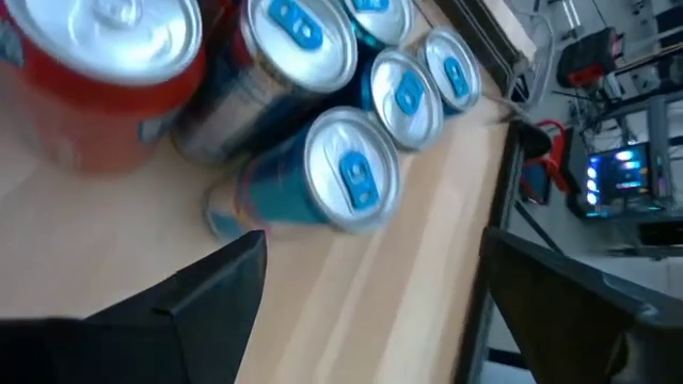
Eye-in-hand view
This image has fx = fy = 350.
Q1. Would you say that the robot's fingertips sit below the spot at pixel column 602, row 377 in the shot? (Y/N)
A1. N

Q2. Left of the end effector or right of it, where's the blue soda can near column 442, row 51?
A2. right

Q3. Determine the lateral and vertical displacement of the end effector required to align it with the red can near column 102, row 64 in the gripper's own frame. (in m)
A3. left by 0.085 m, then up by 0.055 m

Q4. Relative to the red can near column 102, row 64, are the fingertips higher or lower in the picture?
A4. lower

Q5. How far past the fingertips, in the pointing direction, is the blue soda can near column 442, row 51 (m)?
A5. ~0.127 m

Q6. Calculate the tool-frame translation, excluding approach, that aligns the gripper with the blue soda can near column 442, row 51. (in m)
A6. right by 0.050 m, then up by 0.061 m

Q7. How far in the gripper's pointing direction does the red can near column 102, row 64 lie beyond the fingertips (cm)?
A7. ~1.9 cm

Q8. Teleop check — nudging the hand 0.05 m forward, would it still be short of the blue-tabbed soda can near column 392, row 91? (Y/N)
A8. Y

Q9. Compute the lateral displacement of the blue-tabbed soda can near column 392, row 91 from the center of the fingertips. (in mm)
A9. right by 15 mm

